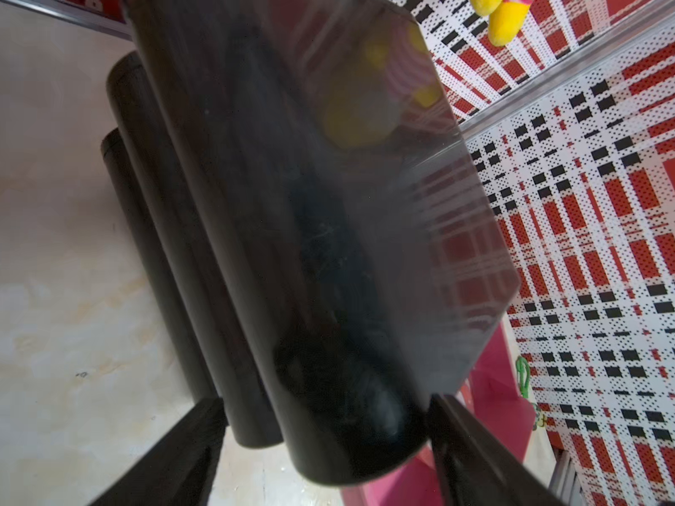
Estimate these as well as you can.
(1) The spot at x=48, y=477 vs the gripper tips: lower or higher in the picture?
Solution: Lower
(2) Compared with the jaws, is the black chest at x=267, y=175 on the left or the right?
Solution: Left
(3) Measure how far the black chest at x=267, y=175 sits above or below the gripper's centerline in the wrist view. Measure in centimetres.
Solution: Up 6.6 centimeters
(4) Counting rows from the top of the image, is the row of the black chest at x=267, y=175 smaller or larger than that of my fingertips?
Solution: Smaller
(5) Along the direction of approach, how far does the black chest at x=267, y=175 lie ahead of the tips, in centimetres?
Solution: 3.4 centimeters
